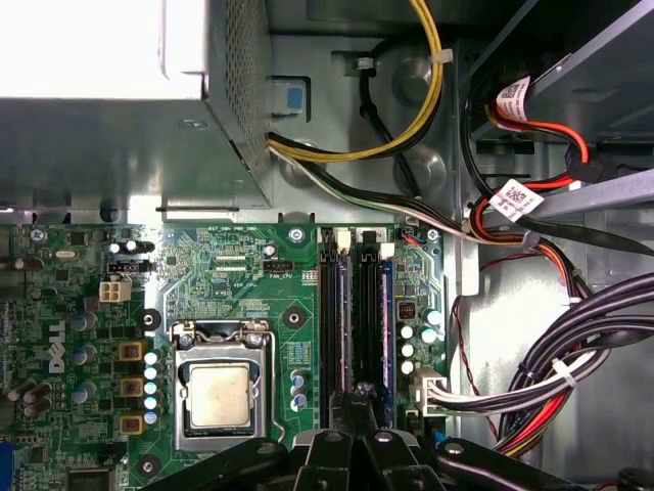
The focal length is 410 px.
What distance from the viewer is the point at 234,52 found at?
0.340ft

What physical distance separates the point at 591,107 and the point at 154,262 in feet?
0.720

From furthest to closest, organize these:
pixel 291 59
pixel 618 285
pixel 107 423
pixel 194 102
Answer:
pixel 291 59, pixel 107 423, pixel 618 285, pixel 194 102

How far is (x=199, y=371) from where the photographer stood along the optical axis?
0.203m

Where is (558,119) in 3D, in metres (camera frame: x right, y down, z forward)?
(0.111, -0.063, 0.191)

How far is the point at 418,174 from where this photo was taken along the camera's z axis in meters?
0.229

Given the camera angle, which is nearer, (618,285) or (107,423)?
(618,285)

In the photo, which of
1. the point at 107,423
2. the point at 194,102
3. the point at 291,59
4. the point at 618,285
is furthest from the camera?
the point at 291,59

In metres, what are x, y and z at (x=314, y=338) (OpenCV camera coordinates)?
(-0.006, 0.046, 0.214)

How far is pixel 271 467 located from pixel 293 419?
0.119 metres

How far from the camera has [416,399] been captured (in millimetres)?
197

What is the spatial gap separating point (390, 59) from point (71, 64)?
195 mm

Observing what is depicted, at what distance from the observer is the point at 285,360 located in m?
0.212

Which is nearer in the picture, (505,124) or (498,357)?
(505,124)

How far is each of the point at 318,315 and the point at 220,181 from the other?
9.3cm

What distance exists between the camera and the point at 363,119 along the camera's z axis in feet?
0.753

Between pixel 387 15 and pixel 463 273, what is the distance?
143 mm

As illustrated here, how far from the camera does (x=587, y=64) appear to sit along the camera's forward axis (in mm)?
138

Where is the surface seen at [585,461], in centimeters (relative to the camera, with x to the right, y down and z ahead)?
(15.4, 12.5, 23.8)

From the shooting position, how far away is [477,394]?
0.229 m

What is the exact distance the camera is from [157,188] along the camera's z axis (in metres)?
0.163

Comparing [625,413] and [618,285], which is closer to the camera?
[618,285]
